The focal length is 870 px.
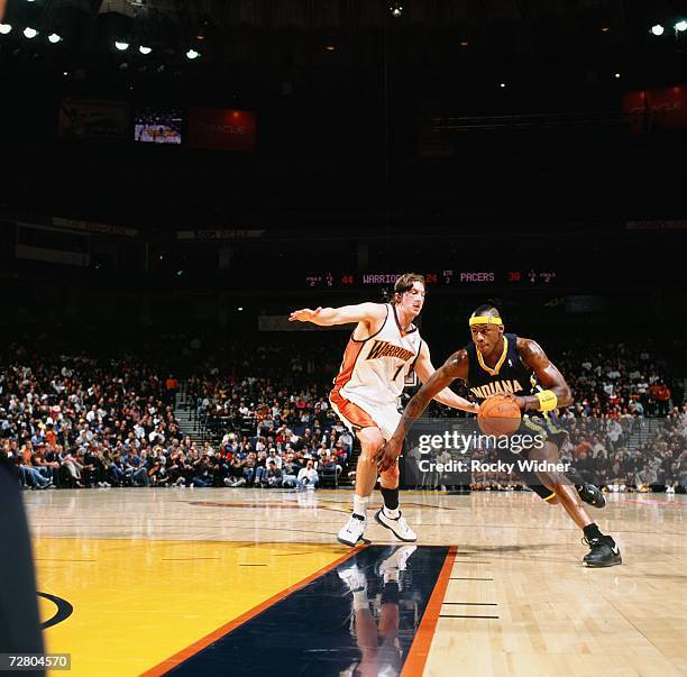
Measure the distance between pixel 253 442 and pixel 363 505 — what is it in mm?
16874

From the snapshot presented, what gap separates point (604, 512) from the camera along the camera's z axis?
1443 cm

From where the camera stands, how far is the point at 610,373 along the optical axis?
95.0ft

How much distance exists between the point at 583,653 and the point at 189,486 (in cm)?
1990

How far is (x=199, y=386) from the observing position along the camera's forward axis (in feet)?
101

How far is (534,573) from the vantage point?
23.7 feet

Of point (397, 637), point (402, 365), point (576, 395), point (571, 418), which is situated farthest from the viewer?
point (576, 395)

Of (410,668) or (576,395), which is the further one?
(576,395)

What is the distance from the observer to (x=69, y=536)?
1004cm

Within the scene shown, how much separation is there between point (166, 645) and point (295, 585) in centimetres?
211

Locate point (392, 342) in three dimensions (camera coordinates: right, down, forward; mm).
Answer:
(486, 45, 8672)

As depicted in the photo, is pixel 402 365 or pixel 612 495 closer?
pixel 402 365

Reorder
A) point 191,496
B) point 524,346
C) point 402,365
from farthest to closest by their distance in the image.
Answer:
point 191,496
point 402,365
point 524,346

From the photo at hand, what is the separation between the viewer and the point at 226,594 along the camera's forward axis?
20.1 feet

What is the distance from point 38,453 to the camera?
2142 cm

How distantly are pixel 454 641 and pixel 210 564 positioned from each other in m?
3.65

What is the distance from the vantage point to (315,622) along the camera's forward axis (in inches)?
202

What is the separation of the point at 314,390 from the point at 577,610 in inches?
965

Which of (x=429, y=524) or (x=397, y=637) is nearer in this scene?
(x=397, y=637)

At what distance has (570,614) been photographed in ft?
17.7

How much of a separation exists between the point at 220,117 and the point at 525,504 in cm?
2747

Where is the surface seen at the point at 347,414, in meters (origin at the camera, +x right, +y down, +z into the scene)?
(0.04, 0.79, 8.98)

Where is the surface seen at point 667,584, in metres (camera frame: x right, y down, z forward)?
(2.49, 1.89, 6.69)
